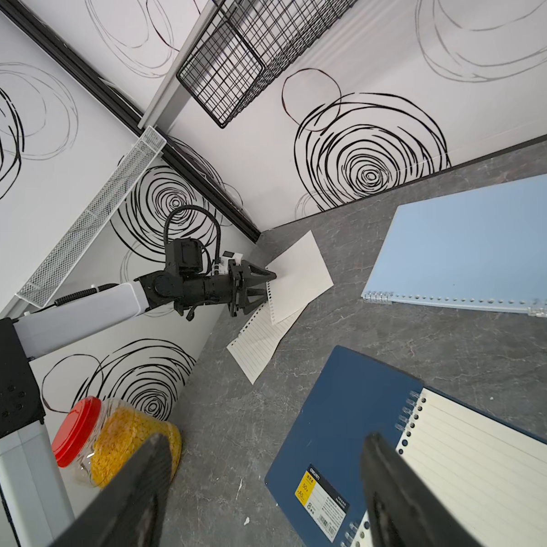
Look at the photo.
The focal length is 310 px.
gripper-frame vertical shift to the smaller lined page @ column 522, row 494:
Down: 175 millimetres
the light-blue notebook @ column 509, row 245 offset from gripper (L/R):
Right: 291 millimetres
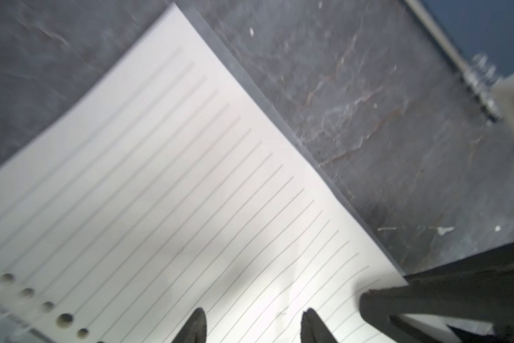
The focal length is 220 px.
gripper-frame vertical shift to the page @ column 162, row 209:
Up: 28 millimetres
the page offset from gripper (L/R):
Left: 49 millimetres
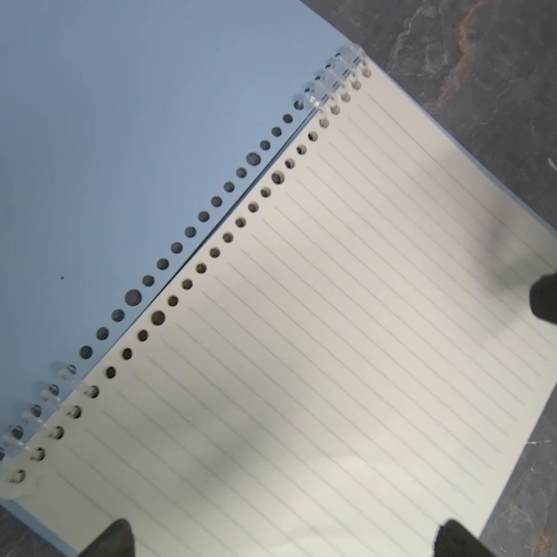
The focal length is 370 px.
the lined page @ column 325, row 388 offset from gripper (L/R):
Right: 18 millimetres
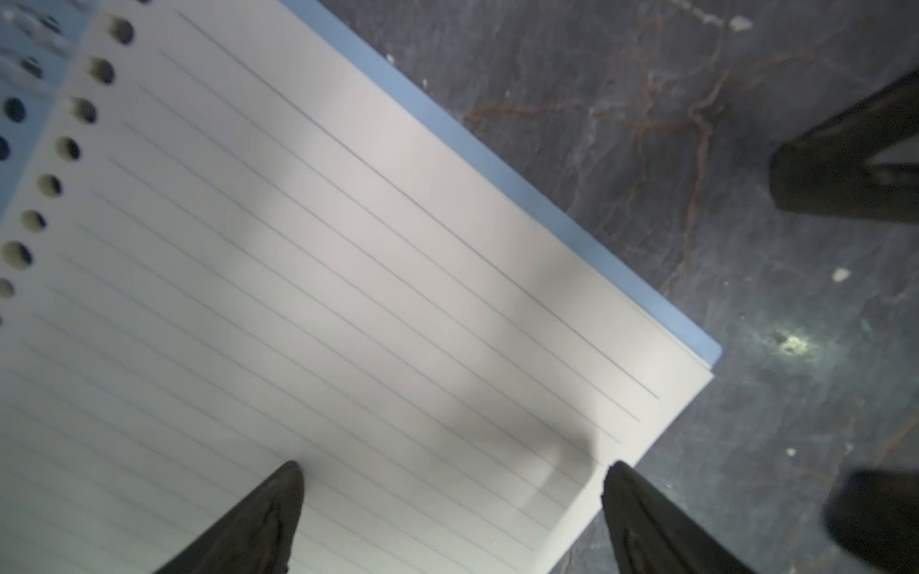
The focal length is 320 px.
the lined page offset from gripper (L/R):
Left: 46 millimetres
